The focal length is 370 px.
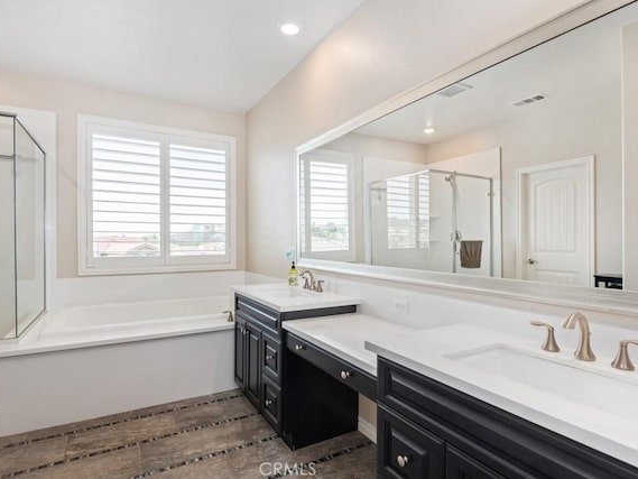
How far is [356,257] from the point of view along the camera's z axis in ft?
8.33

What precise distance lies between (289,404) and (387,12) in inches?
93.9

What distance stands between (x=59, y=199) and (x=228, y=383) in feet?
7.73

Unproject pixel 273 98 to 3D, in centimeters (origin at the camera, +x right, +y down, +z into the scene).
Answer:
(-46, -140, 365)

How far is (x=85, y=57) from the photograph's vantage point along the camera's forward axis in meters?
3.05

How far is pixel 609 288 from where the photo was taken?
125 centimetres

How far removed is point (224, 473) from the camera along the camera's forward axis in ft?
6.60

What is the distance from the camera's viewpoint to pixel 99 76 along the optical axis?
3.39 meters

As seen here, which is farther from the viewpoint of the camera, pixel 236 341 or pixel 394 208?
pixel 236 341

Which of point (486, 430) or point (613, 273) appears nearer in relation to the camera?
point (486, 430)

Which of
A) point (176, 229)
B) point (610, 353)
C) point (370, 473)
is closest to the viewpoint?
point (610, 353)

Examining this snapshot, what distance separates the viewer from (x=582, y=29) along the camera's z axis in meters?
1.29

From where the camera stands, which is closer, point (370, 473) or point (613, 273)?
point (613, 273)

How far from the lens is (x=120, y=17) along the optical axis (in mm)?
2503

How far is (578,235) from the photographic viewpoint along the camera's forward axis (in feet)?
4.38

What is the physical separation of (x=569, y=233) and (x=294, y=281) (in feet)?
6.77

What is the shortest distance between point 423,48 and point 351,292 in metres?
1.54

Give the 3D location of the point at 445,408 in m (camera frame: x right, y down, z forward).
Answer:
(0.38, 0.51, 1.11)

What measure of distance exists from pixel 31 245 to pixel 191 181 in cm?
157

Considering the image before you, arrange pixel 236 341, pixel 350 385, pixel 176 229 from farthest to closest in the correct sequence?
pixel 176 229, pixel 236 341, pixel 350 385

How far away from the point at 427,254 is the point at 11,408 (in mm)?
2821

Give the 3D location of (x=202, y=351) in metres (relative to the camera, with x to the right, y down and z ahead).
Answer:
(-0.96, 0.92, 3.01)

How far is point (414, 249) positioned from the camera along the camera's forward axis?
2.06 m
